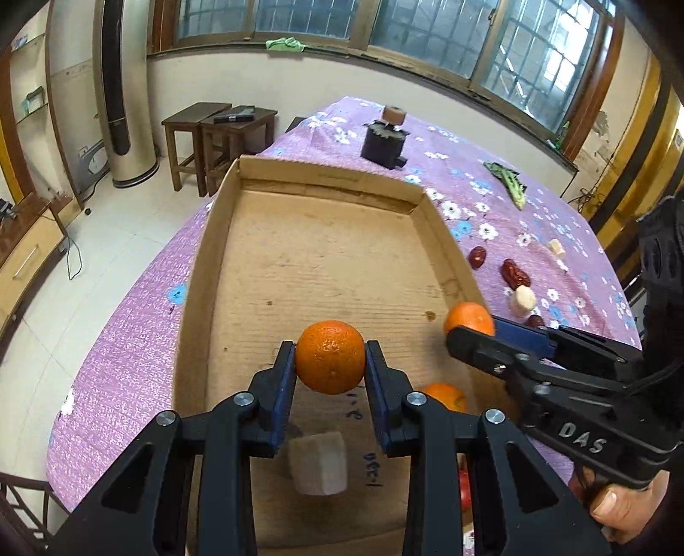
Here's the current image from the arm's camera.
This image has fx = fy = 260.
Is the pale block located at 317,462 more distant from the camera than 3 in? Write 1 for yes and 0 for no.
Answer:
1
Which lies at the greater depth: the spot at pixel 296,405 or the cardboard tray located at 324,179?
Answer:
Probably the cardboard tray located at 324,179.
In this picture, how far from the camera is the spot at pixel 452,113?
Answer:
About 41.4 in.
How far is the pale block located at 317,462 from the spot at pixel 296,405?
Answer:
About 1.6 in.
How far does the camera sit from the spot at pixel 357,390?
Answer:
It's roughly 6.0 in from the lens.
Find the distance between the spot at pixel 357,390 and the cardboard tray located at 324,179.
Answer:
About 7.7 in, straight-line.
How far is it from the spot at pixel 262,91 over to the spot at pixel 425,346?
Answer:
About 59.8 in, straight-line.
